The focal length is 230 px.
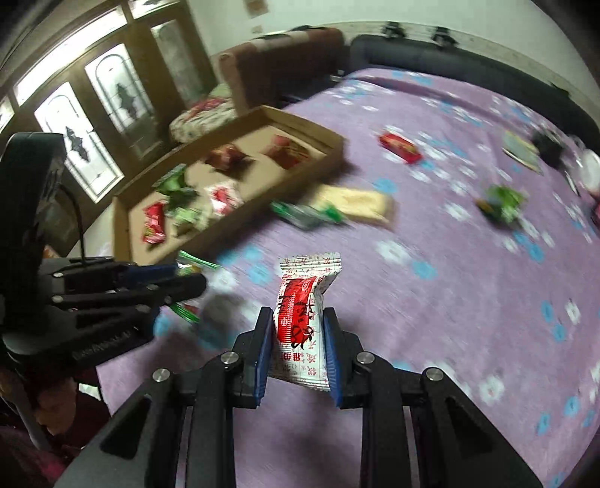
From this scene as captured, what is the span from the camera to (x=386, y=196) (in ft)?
0.698

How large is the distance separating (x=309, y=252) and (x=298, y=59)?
1.490 metres

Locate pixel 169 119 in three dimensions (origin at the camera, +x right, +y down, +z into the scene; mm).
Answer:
(-1650, -1727, 2279)

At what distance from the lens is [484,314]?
13.6cm

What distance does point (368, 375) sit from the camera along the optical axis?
0.066 metres

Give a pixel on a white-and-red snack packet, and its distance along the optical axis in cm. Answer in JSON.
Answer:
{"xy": [304, 312], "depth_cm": 10.5}

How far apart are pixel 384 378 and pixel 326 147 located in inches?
10.84

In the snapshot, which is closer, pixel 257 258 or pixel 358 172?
pixel 257 258

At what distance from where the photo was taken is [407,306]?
0.520ft

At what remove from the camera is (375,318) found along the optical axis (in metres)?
0.159

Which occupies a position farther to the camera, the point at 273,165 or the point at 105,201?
the point at 105,201

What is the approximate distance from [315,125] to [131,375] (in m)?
0.354

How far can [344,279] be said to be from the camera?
0.183 metres

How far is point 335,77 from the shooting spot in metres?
1.185

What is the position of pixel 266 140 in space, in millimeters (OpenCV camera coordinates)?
(-49, -178, 330)

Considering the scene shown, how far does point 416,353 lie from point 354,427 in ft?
0.221

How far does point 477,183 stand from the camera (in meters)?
0.206

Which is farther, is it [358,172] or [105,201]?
[105,201]
